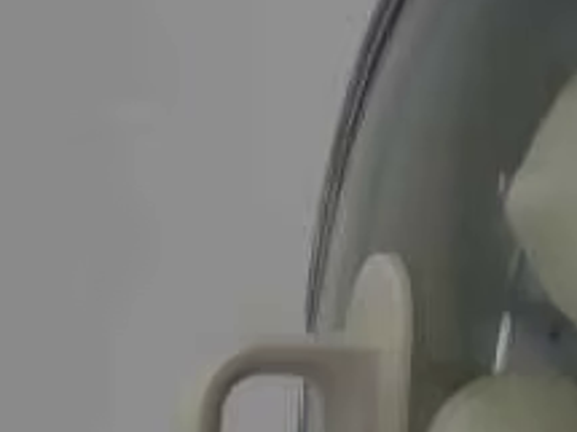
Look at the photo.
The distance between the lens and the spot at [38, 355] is 472 millimeters.
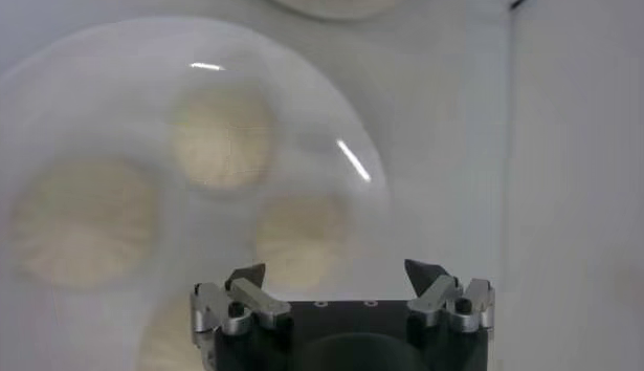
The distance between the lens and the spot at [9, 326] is 207 millimeters.
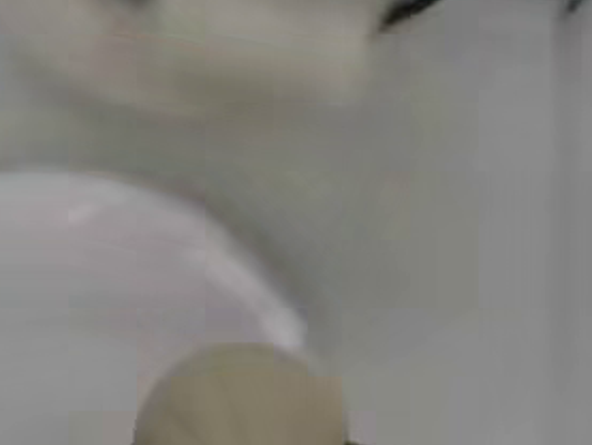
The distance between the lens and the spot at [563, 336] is 542 millimeters.
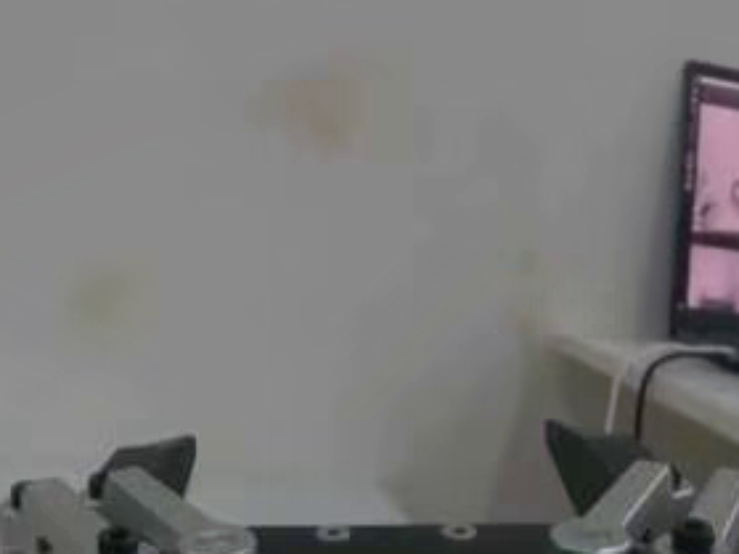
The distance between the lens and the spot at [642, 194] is 833 millimeters.
